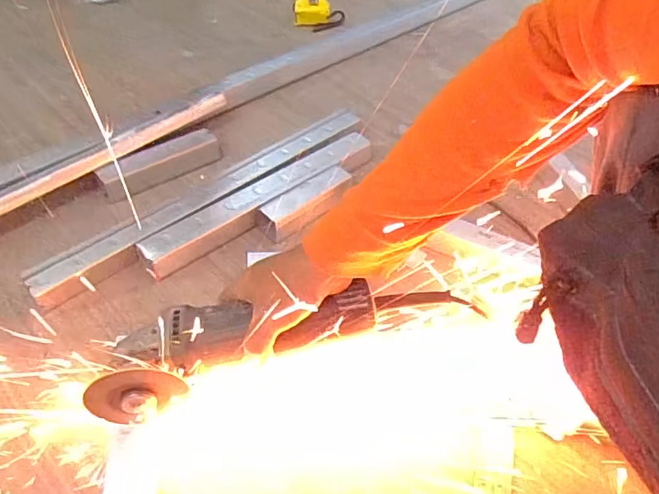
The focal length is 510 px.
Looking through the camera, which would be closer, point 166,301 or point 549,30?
point 549,30

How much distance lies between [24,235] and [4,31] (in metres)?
0.547

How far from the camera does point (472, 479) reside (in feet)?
1.624

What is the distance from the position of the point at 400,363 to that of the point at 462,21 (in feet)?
2.981

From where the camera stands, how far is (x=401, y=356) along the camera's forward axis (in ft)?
1.773

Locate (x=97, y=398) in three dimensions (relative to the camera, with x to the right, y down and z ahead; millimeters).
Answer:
(-196, 127, 425)

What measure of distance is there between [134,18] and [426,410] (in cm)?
95.4

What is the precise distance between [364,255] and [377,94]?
0.651m

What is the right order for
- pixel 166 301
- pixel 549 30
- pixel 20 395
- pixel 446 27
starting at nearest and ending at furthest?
pixel 549 30, pixel 20 395, pixel 166 301, pixel 446 27

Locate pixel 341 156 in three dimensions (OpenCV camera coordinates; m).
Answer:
(0.018, -0.135, 0.750)

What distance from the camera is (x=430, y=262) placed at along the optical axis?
582mm

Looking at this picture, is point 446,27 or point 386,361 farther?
point 446,27

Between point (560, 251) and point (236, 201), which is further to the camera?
point (236, 201)

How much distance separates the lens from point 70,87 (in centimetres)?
83.5

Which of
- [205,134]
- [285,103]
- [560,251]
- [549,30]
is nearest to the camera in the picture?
[560,251]

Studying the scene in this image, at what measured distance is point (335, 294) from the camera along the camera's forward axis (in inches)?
17.78

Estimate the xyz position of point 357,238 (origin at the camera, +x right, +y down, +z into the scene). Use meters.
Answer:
(0.022, -0.007, 0.400)

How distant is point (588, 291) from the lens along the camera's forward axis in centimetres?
26.3

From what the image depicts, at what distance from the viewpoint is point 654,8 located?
26.2cm

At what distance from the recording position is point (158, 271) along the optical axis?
62.3cm

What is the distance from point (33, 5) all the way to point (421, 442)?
1061 mm

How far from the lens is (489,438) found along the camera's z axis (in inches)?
20.43

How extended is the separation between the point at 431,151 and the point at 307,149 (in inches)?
15.58
